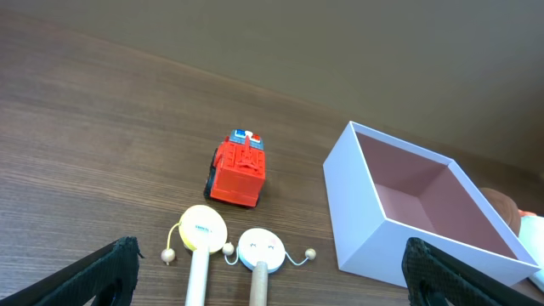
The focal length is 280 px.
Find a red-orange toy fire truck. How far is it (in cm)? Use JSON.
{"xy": [235, 182], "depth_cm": 27.9}
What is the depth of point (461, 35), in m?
0.58
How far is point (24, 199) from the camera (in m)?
0.24
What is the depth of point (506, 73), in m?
0.65
